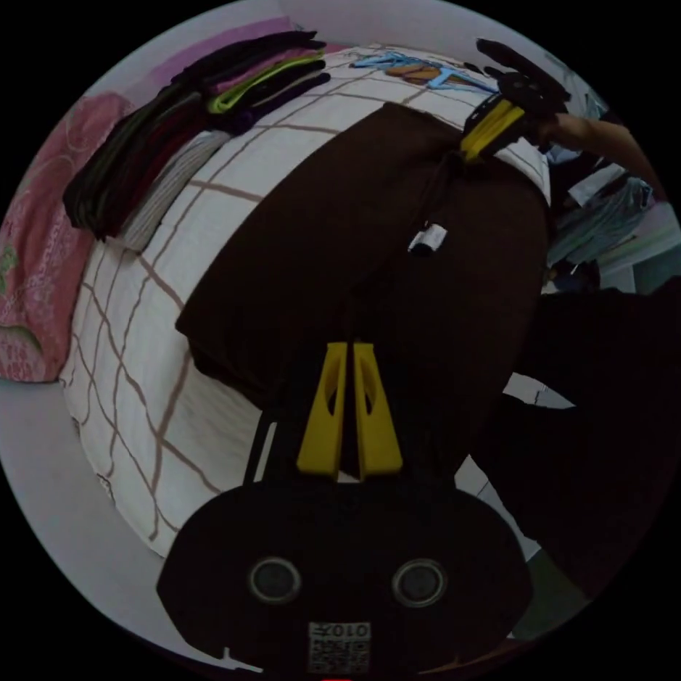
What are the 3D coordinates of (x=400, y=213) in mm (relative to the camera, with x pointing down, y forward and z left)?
(-164, 227, -77)

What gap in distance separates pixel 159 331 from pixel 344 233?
35.5 cm

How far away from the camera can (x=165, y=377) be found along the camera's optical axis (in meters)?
0.271

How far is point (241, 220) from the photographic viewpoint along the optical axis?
0.280 meters

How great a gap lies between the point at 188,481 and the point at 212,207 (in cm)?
50.8

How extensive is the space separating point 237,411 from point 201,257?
0.853 feet

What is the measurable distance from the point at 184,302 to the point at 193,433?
21.5 cm

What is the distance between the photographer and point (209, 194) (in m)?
0.301

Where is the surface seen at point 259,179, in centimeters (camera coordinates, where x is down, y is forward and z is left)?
(-29.2, 28.5, 14.5)

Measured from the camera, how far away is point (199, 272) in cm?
28.1

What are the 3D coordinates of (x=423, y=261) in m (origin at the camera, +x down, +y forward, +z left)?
(-0.091, 0.212, -0.094)

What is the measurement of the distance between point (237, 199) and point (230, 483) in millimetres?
476

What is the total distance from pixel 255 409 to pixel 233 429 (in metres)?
0.053

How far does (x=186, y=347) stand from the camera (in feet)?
0.890

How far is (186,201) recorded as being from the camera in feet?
1.029

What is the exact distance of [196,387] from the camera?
261 mm

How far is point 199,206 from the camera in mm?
302

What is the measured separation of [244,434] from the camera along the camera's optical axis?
24.5 centimetres
